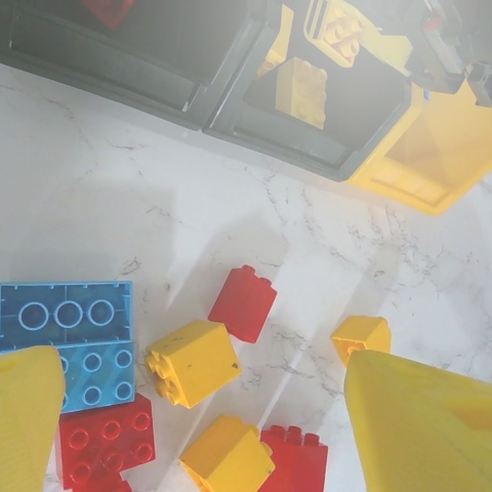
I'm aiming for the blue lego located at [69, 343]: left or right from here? It's left for the blue lego located at [69, 343].
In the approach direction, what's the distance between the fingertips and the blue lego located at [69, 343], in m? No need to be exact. Looks like 0.07 metres.
